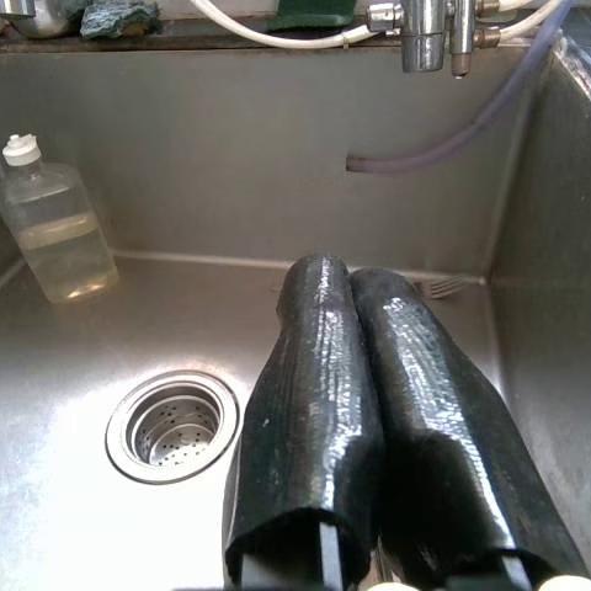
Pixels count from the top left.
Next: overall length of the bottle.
~6.6 inches
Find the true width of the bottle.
~3.2 inches
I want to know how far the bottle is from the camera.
~18.4 inches
